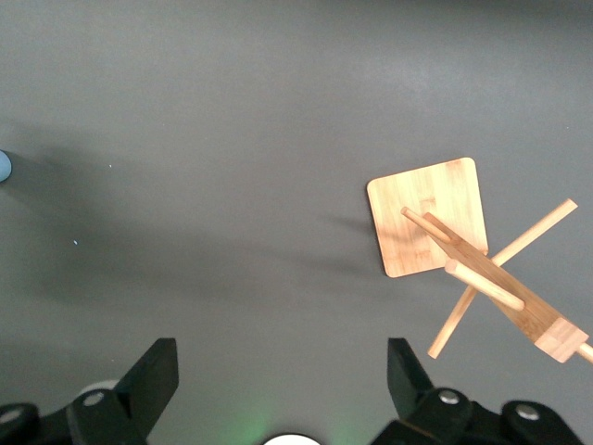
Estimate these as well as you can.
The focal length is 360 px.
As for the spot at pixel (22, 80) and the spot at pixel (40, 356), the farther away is the spot at pixel (40, 356).
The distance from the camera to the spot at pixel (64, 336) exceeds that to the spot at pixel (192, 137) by 9.1 cm.
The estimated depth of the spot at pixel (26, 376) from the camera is 66.1 cm.
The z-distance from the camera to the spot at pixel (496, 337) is 57.0 cm.
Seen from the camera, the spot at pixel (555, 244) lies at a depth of 53.3 cm.
